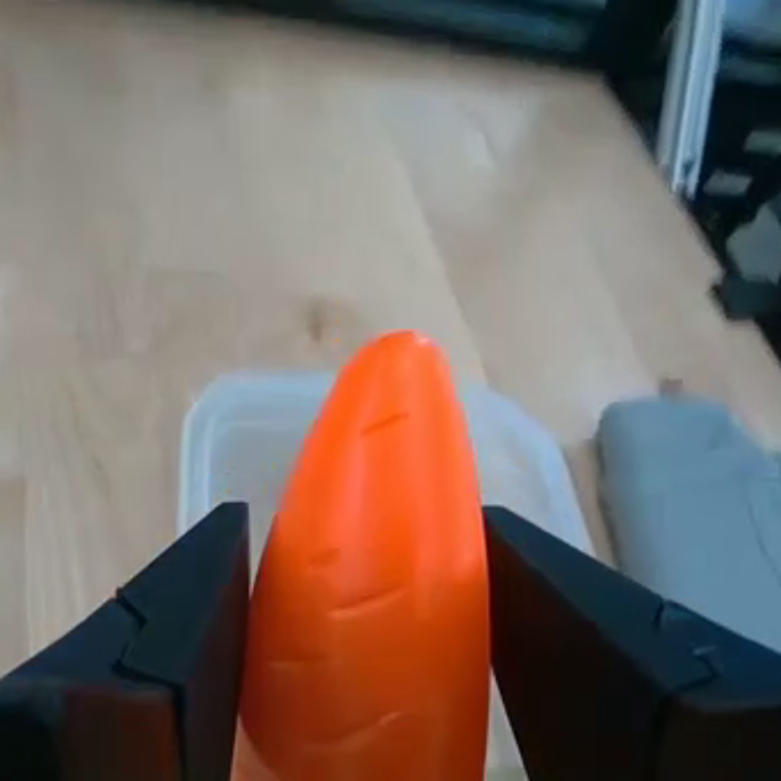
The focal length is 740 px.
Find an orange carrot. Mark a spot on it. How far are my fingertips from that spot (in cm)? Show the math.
Where the fingertips would meet: at (378, 547), depth ~ 11.0 cm
Orange carrot: at (366, 665), depth ~ 8.6 cm
Forward = object depth - fingertip depth = 8.6 - 11.0 = -2.4 cm
Right of the fingertips ~ -0.3 cm
Down from the fingertips ~ 1.0 cm
Straight-line distance = sqrt(forward**2 + right**2 + down**2) = sqrt((-2.4)**2 + (-0.3)**2 + 1.0**2) = 2.6 cm
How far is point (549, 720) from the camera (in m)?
0.081
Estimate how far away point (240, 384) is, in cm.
27.4
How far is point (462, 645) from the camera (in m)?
0.088
